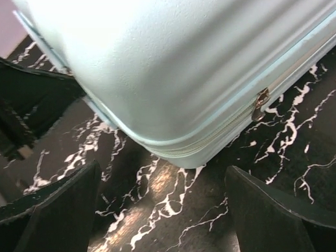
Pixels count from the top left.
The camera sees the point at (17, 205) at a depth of nine centimetres.
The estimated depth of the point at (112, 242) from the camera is thirty-one centimetres.
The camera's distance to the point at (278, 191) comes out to ten centimetres.
